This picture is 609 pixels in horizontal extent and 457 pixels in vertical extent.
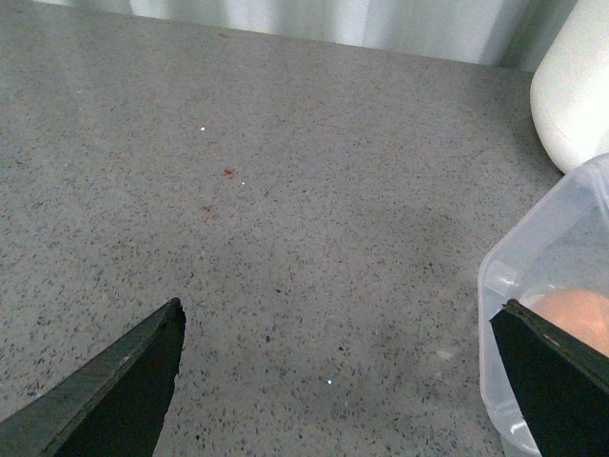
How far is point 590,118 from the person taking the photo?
0.28 metres

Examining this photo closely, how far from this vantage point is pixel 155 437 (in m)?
0.09

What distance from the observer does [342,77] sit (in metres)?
0.45

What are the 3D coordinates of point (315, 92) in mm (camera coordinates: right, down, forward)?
(12, -157, 420)

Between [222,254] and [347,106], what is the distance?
0.23 m

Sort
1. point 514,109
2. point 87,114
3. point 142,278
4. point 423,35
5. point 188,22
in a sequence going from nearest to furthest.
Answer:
point 142,278, point 87,114, point 514,109, point 423,35, point 188,22

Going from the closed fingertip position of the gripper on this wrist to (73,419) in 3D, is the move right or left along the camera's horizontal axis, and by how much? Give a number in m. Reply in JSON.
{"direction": "left", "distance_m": 0.046}

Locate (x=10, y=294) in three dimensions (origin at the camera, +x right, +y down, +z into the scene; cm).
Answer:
(-18.5, 3.8, 23.7)

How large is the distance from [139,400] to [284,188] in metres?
0.24

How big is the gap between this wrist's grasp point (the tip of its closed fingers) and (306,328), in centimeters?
13.2

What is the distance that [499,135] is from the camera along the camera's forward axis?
37.7 centimetres

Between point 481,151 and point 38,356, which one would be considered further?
point 481,151

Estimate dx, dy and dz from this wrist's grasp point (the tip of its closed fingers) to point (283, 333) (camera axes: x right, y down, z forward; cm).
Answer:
(-2.2, 3.8, 12.4)

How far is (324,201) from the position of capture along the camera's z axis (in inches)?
11.95

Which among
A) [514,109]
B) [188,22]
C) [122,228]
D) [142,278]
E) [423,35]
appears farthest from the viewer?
[188,22]

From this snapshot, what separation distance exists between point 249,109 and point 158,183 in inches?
5.37

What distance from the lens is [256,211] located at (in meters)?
0.29

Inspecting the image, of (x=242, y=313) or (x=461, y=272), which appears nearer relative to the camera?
(x=242, y=313)

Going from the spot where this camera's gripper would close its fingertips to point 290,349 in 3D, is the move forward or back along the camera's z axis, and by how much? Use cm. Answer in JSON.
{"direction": "forward", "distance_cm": 11.8}

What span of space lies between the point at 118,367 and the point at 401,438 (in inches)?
6.48

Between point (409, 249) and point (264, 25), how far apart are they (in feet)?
1.33

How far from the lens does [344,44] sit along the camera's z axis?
0.51 meters

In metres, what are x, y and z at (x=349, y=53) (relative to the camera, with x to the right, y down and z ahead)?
(0.059, -0.234, 0.492)

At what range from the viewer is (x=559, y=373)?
0.256 feet

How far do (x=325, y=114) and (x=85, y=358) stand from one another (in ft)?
0.99

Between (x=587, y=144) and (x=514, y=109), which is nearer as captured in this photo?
(x=587, y=144)

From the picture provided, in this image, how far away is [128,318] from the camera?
229 millimetres
